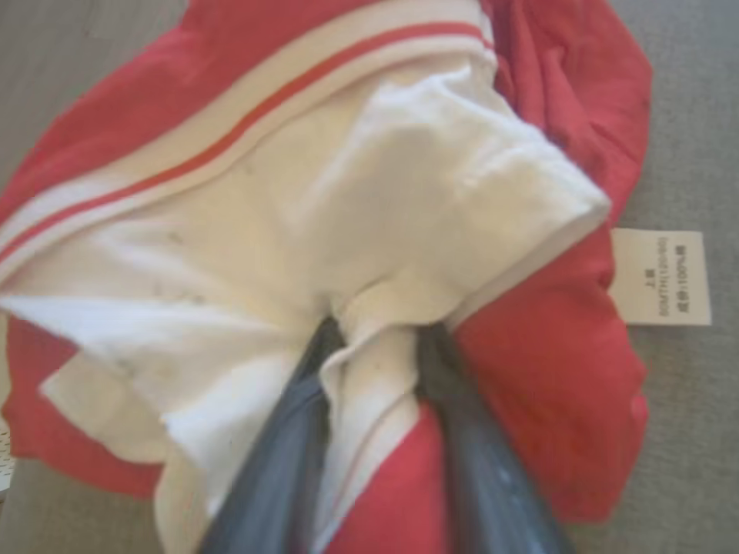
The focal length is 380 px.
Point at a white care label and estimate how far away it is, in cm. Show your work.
Position in the image: (659, 277)
Edges: (660, 324), (662, 231)
Apparent size = √((662 - 660)² + (324 - 231)²) = 93 px
Physical size ≈ 2.6 cm
Distance = focal length × physical size / apparent size = 380 × 2.6 / 93 = 10.6 cm
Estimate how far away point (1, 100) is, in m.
0.609
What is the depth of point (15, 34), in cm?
63.6
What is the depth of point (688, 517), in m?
0.090
